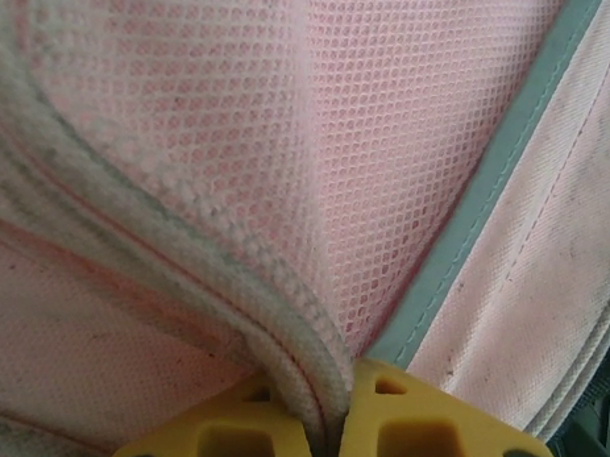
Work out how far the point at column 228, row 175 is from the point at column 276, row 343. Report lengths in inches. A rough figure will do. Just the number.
1
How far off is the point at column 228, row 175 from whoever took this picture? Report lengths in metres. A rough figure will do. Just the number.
0.07
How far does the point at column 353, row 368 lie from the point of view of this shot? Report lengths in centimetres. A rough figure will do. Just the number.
9
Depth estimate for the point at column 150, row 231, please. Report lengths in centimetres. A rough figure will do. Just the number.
7
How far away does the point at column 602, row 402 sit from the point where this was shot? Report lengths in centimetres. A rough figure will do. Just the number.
21
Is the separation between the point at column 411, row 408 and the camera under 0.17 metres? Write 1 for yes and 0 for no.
1
